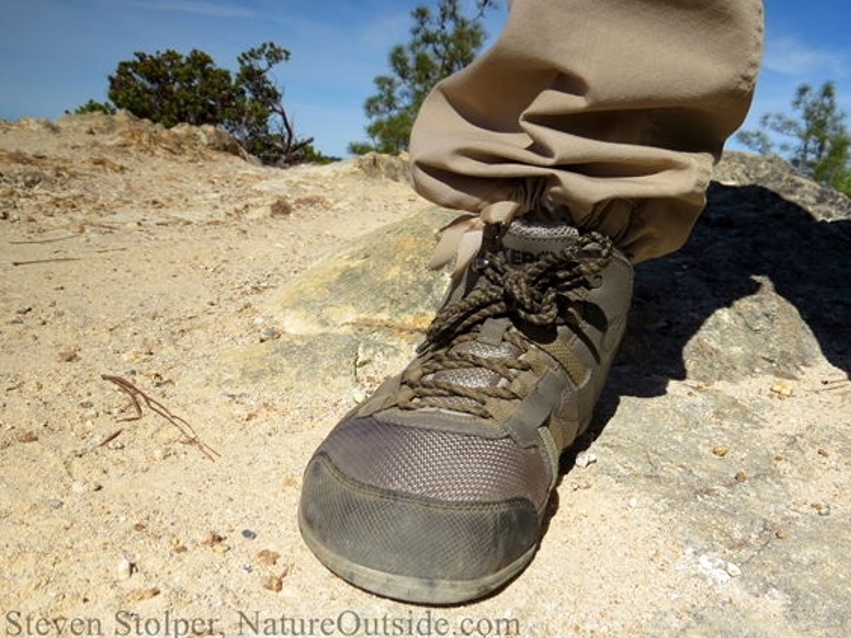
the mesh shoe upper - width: 3 in
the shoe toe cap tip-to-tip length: 4 in
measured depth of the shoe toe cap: 13 in
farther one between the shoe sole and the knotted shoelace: the knotted shoelace
